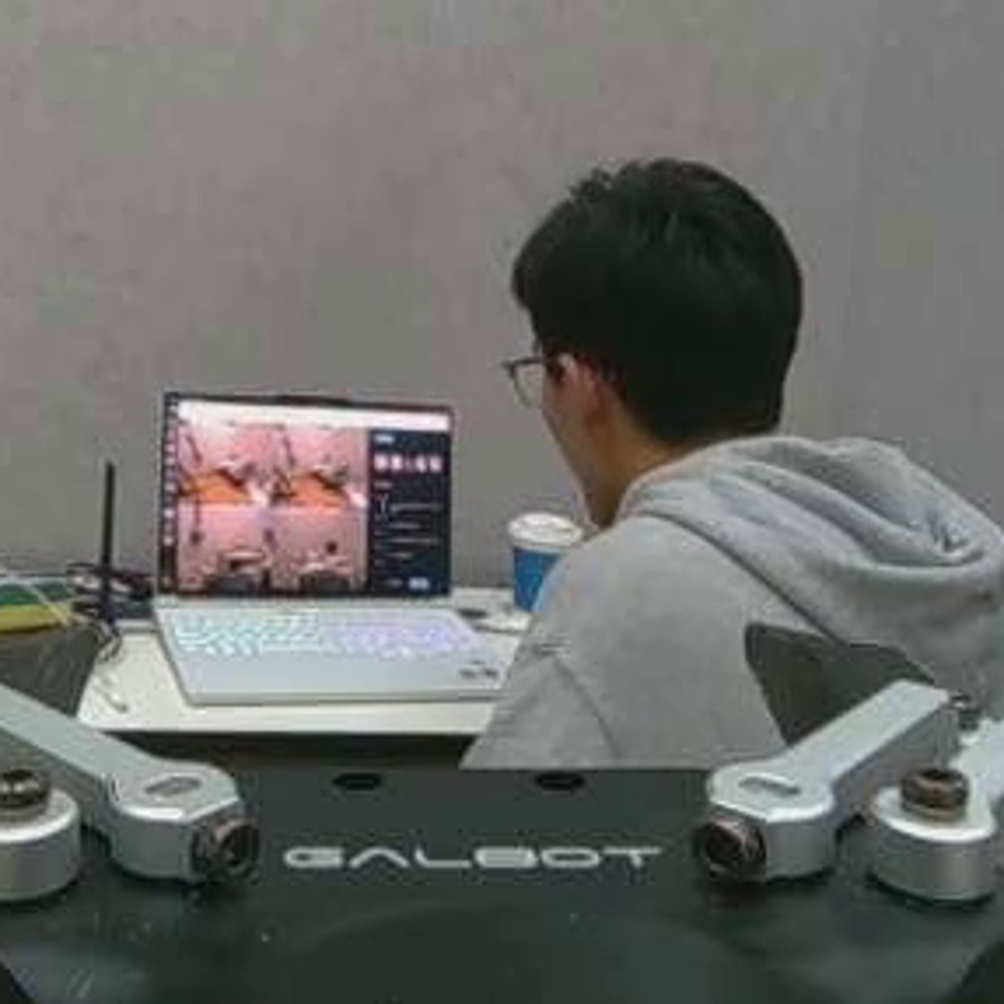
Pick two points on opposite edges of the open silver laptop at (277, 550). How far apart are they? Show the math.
Physical span ≈ 34.1 cm
Endpoints: (159, 550), (449, 550)
Apparent span = 449 − 159 = 290 px
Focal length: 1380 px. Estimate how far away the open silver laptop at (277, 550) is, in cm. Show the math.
Distance = focal length × physical span / apparent span = 1380 × 34.1 / 290 = 162.3 cm
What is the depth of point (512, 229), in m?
1.776
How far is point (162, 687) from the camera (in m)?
1.348
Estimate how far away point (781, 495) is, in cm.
86.8
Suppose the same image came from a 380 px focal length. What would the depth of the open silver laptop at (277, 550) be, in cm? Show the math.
Distance = focal length × physical span / apparent span = 380 × 34.1 / 290 = 44.7 cm
